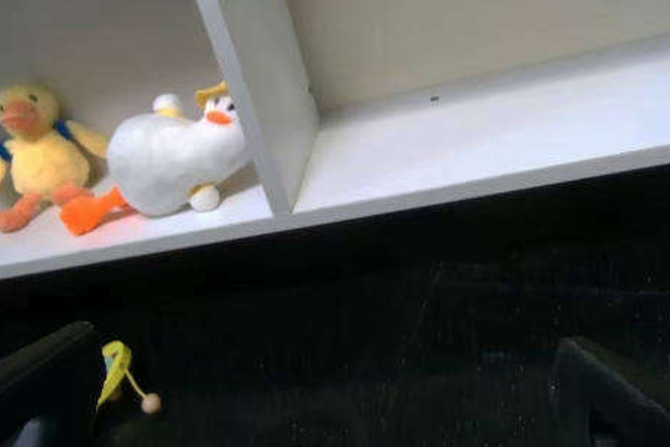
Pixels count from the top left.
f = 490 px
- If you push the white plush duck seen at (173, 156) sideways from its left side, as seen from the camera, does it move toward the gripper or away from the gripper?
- toward the gripper
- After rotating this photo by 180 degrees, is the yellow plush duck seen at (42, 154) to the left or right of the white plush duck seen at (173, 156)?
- right
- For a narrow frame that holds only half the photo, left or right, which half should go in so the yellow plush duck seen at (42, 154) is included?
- left
